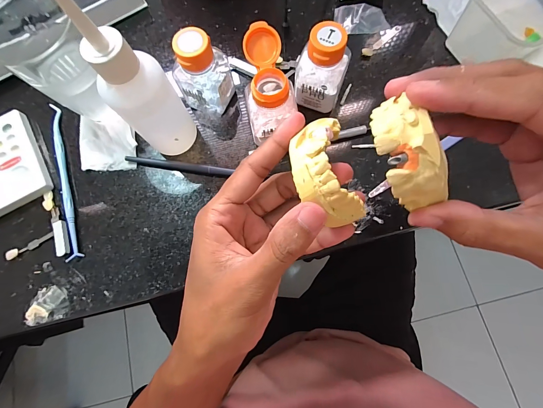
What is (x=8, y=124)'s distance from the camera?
0.269m

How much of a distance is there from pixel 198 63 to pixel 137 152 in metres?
0.111

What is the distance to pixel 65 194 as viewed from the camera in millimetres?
259

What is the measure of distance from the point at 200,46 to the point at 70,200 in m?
0.188

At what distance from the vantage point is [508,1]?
0.280m

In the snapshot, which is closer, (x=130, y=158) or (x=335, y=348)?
(x=130, y=158)

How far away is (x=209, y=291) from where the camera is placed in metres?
0.151

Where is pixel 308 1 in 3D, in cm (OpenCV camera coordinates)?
(4.2, -22.9, 30.5)

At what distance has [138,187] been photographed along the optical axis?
0.857ft

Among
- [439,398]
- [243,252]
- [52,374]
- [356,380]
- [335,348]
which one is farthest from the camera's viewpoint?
[52,374]

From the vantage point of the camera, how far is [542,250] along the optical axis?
0.402 ft

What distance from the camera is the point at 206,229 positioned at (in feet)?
0.531

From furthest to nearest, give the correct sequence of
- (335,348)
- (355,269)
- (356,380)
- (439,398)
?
(355,269) > (335,348) > (356,380) > (439,398)

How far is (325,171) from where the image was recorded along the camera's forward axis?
0.135 metres

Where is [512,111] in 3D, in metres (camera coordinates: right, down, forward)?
(0.092, -0.035, 0.103)

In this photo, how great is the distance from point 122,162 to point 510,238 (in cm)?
30.0

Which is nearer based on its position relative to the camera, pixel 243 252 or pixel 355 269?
pixel 243 252

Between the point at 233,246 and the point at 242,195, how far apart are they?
0.032 metres

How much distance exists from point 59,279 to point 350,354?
1.190ft

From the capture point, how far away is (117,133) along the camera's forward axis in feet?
0.891

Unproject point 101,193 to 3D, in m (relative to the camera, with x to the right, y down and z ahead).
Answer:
(-0.164, -0.010, 0.260)

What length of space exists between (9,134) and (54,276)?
14.9 centimetres

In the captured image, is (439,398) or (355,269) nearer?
(439,398)
